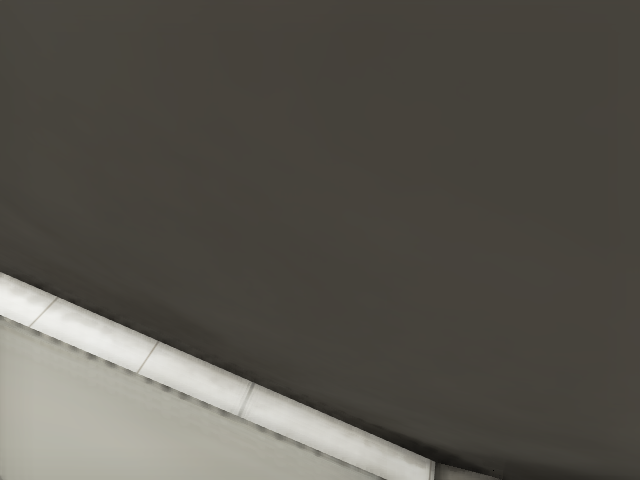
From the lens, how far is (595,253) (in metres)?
0.135

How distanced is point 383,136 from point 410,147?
0.042 feet

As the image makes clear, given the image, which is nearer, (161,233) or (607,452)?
(161,233)

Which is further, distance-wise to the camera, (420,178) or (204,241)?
(204,241)

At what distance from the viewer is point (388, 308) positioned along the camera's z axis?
0.249m

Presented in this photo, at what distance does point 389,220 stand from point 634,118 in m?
0.099

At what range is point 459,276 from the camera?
18.2 centimetres

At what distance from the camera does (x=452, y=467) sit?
1077 mm

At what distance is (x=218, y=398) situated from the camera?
1050 millimetres

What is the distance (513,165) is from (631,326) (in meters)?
0.141

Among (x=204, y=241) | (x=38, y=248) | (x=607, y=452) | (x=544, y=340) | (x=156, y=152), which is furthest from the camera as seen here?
(x=38, y=248)

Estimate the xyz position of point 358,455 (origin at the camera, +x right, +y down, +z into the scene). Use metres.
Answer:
(0.149, 0.836, 1.094)

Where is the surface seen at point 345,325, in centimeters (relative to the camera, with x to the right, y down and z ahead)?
(2.8, 9.5, 31.4)

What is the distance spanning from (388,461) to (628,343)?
4.070 ft

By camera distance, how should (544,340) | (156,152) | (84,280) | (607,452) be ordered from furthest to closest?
(84,280) > (607,452) > (544,340) > (156,152)

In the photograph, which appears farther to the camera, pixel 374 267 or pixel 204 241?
pixel 204 241

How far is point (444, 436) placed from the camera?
644mm

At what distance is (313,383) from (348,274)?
549mm

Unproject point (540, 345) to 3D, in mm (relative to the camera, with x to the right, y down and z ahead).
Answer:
(167, 80, 214)

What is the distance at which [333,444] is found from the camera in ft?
3.567

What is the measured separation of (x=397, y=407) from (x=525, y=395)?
0.324 meters

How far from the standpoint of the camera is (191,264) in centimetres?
32.6

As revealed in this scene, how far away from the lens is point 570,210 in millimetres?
122
